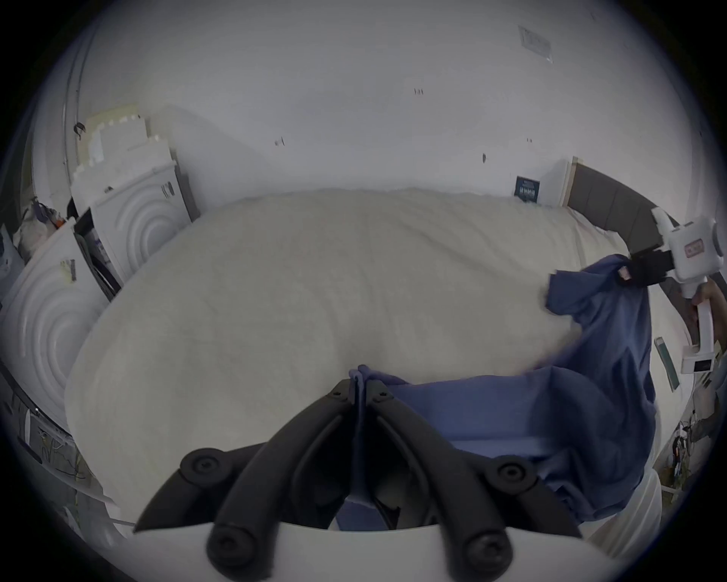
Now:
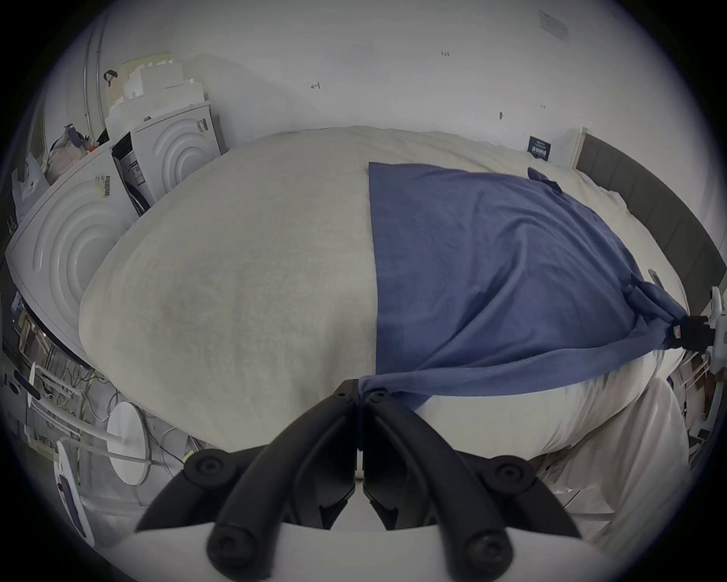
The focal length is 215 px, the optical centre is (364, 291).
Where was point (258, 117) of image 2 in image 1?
[225, 179]
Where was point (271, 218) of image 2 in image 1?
[194, 393]
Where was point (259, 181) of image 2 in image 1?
[194, 306]
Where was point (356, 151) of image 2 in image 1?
[304, 251]
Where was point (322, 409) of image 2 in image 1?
on the gripper
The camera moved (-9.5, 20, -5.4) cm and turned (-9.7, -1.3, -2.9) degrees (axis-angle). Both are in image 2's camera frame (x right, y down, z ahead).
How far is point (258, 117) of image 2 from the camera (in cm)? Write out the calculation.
Same point in image 1: (225, 179)
Lens distortion: too large to triangulate
Estimated depth: about 85.2 cm
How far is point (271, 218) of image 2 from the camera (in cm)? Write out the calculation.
Same point in image 1: (194, 393)
Lens distortion: too large to triangulate
Estimated depth: about 29.2 cm
